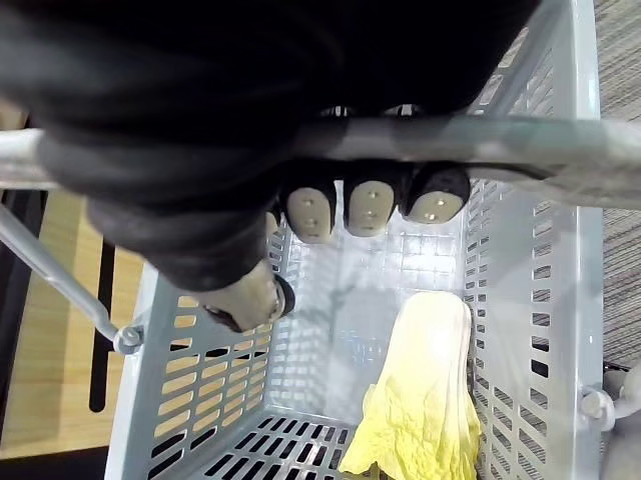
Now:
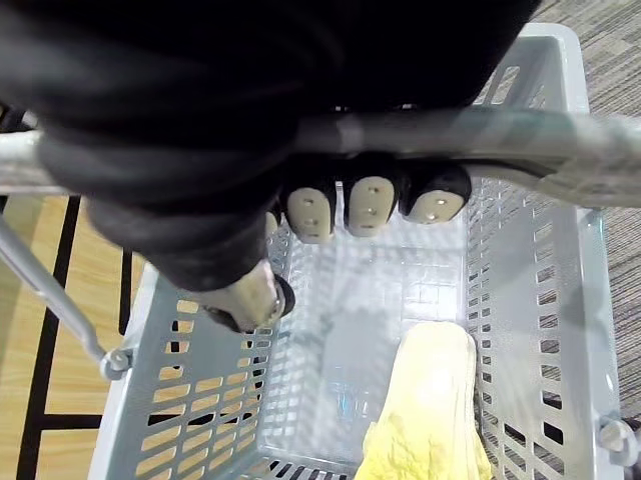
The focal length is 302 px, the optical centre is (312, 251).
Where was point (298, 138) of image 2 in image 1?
on the gripper
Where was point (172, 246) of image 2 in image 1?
on the gripper
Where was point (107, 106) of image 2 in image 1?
on the gripper
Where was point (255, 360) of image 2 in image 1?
hidden
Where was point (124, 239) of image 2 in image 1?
on the gripper
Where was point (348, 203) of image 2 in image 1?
on the gripper
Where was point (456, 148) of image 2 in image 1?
on the gripper
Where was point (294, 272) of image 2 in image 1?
hidden
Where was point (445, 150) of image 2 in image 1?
on the gripper
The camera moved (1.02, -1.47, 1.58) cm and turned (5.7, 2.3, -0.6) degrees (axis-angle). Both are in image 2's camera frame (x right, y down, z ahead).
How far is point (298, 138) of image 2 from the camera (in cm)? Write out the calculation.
Match in image 1: it moves with the camera, so can't triangulate
Depth by eye ≈ 7.2 cm
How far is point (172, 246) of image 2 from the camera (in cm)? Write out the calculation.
Match in image 1: it moves with the camera, so can't triangulate
Depth by eye ≈ 6.0 cm
